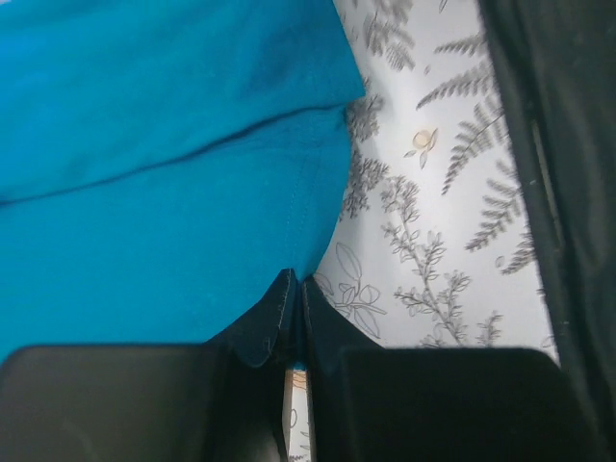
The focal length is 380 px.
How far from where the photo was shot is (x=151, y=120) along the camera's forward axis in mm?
188

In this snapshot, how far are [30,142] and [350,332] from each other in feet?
0.663

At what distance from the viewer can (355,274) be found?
18.4cm

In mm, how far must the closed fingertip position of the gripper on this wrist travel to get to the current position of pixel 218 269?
54

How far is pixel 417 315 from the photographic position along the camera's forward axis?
0.593ft

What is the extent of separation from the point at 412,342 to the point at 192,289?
11.1 centimetres

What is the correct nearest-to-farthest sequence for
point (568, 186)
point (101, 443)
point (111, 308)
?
point (101, 443)
point (568, 186)
point (111, 308)

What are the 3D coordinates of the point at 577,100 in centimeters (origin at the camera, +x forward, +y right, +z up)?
(17.1, 12.7, 6.1)

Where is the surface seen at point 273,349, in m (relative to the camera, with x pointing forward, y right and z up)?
(0.074, -0.005, -0.022)

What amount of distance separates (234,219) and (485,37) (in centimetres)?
14.7

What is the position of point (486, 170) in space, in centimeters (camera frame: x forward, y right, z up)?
(17.6, 8.7, 3.0)

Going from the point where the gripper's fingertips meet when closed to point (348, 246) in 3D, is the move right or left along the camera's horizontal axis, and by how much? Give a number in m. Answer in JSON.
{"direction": "right", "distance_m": 0.025}

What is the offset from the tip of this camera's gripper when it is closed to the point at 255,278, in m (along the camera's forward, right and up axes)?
(0.034, -0.020, -0.003)

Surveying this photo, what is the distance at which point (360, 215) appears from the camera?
0.184 metres

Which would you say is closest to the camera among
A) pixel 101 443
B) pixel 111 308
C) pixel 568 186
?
pixel 101 443

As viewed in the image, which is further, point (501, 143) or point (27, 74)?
point (27, 74)

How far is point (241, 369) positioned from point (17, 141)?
224mm

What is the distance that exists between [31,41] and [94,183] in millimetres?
84

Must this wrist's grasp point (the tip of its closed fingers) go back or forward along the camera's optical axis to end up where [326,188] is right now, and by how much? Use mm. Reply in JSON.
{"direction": "forward", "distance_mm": 29}

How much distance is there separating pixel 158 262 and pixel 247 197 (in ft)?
0.186

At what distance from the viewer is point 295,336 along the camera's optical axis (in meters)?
0.088

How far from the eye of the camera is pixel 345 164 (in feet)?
0.585

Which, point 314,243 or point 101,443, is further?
point 314,243

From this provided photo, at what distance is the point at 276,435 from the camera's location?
67 mm

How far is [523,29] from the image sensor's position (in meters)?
0.174

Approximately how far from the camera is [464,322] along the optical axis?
17.8cm

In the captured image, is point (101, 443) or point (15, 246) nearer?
point (101, 443)
